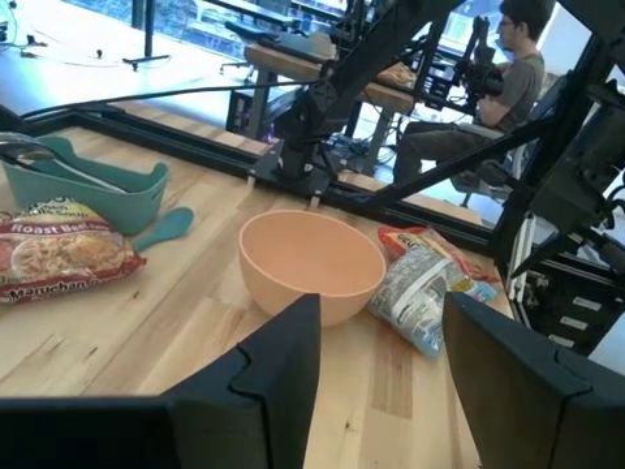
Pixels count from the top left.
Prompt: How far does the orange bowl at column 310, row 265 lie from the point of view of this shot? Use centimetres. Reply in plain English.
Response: The distance from the camera to the orange bowl at column 310, row 265 is 49 cm.

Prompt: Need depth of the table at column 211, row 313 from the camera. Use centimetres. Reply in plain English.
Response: From the lens, the table at column 211, row 313 is about 42 cm away.

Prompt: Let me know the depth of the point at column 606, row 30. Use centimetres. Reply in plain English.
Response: The distance from the camera to the point at column 606, row 30 is 37 cm.

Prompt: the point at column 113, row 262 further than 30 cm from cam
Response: yes

